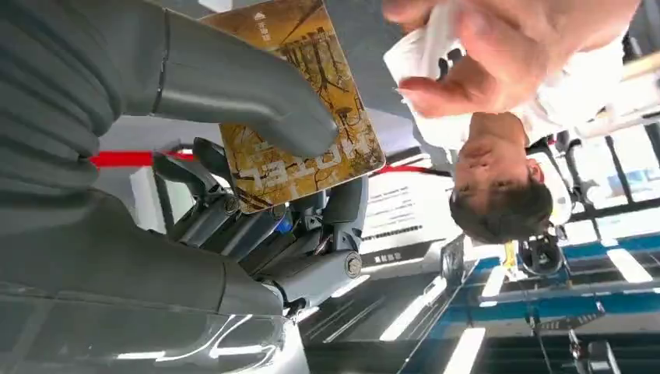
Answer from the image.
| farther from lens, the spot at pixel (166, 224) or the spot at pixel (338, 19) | the spot at pixel (166, 224) |
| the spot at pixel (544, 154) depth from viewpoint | 169 cm |
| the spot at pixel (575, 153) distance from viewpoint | 176 cm |
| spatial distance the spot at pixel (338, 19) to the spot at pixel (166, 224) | 277 cm |
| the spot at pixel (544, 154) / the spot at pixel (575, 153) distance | 22 cm |
